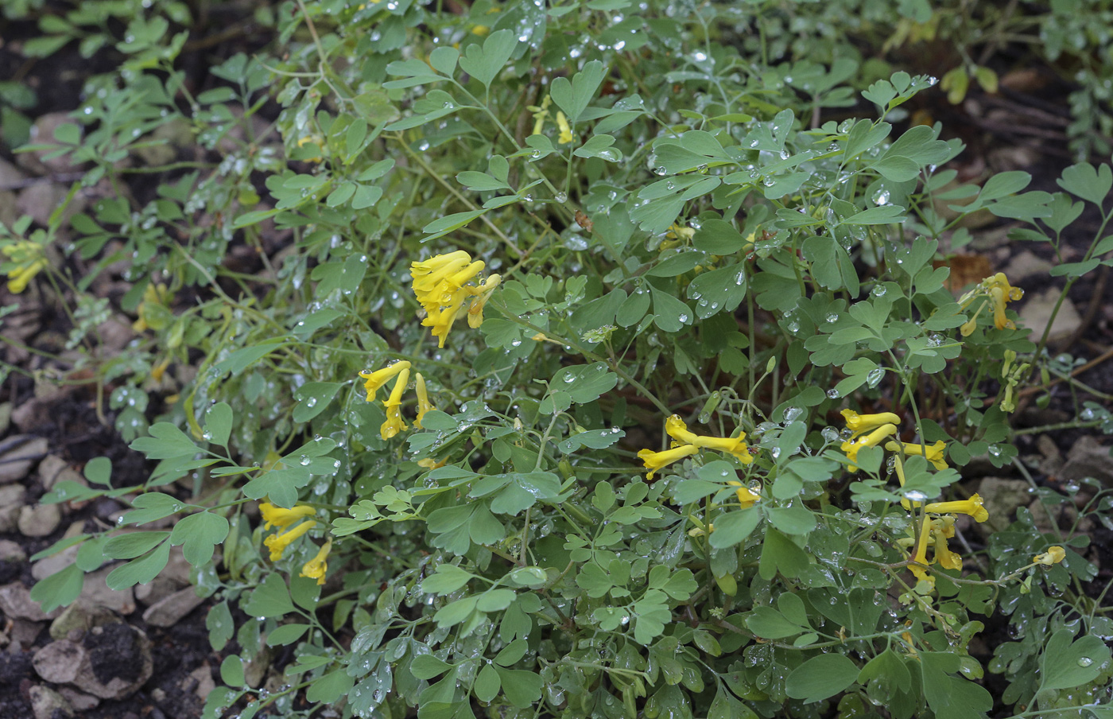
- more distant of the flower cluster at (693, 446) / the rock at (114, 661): rock
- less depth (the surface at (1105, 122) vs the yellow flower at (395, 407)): yellow flower at (395, 407)
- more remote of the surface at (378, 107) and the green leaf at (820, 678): surface at (378, 107)
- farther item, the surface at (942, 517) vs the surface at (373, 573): surface at (373, 573)
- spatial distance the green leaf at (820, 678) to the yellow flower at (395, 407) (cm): 11.6
